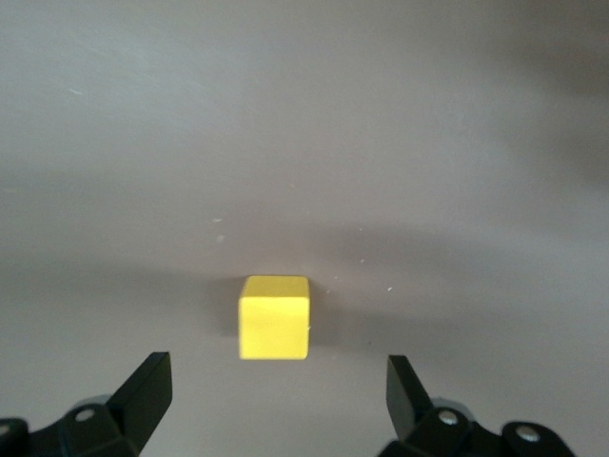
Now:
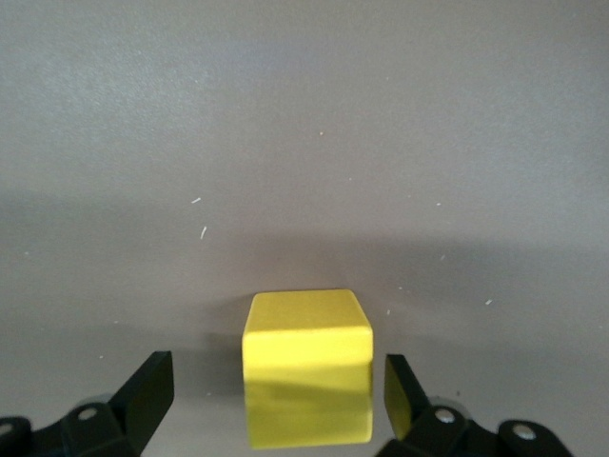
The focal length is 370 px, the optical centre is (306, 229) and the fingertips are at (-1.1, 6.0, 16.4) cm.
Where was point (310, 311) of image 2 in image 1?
[280, 288]
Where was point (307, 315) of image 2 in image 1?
[278, 290]
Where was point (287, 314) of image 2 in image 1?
[266, 288]
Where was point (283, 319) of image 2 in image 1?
[263, 291]
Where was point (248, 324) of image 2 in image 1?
[242, 293]
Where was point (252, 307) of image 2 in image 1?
[245, 284]
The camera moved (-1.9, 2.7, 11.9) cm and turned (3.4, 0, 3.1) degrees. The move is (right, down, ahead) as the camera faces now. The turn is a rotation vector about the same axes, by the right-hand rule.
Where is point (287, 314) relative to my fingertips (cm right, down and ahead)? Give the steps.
Same point in image 1: (266, 288)
Lens distortion: small
With the camera's turn undone = (266, 288) rotated by (-3.4, 0, -3.1) degrees = (269, 313)
Disparity in x = 269 - 287 = -18 px
Pixels from centre = 269 - 306 = -37 px
Depth = (focal length × move right - pixels from centre × move ahead) / disparity = (370 × (-1.9) - (-37) × 11.9) / (-18) = (-703 - (-440.3)) / (-18) = -262.7 / (-18) = 14.6 cm
Right of the camera = (x - centre x) × depth / focal length = (287 - 306) × 14.6 / 370 = -0.7 cm
Down from the camera = (y - centre y) × depth / focal length = (314 - 229) × 14.6 / 370 = 3.4 cm
From the fingertips = (right, down, depth) - fingertips = (-0.7, 3.4, 14.6) - (-1.1, 6.0, 16.4) = (0.4, -2.6, -1.8) cm
Would closing now pinch that exact spot? no
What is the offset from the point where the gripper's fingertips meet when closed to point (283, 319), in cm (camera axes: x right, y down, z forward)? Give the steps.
Same point in image 1: (263, 291)
Lens distortion: small
With the camera's turn undone = (263, 291) rotated by (-3.4, 0, -3.1) degrees = (267, 316)
Disparity in x = 267 - 283 = -16 px
Pixels from centre = 267 - 306 = -39 px
Depth = (focal length × move right - pixels from centre × move ahead) / disparity = (370 × (-1.9) - (-39) × 11.9) / (-16) = (-703 - (-464.1)) / (-16) = -238.9 / (-16) = 14.9 cm
Right of the camera = (x - centre x) × depth / focal length = (283 - 306) × 14.9 / 370 = -0.9 cm
Down from the camera = (y - centre y) × depth / focal length = (319 - 229) × 14.9 / 370 = 3.6 cm
From the fingertips = (right, down, depth) - fingertips = (-0.9, 3.6, 14.9) - (-1.1, 6.0, 16.4) = (0.2, -2.4, -1.5) cm
Would closing now pinch that exact spot? no
